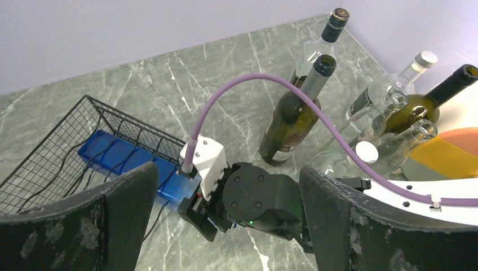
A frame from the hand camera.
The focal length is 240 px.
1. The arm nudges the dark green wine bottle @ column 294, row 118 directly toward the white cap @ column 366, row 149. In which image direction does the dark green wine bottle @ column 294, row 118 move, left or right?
Right.
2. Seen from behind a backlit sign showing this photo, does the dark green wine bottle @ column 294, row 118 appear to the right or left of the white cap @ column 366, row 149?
Right.
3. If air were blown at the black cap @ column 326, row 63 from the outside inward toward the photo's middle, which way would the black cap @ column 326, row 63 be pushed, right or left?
Left.
